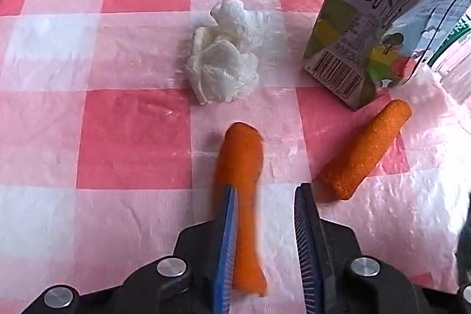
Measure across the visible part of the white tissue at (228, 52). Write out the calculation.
Actual size ≈ 3.5 cm
Edges: (192, 47), (257, 57)
Size in the image = sqrt((257 - 192)^2 + (57 - 47)^2) = 66 px
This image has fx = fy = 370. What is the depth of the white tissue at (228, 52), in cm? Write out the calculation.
Distance = focal length * actual size / size in the image = 370 * 3.5 / 66 = 19.6 cm
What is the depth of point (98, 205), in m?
0.152
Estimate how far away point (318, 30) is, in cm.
18.4
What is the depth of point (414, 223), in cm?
16.9
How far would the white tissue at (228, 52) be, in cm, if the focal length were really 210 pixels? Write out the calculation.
Distance = focal length * actual size / size in the image = 210 * 3.5 / 66 = 11.1 cm
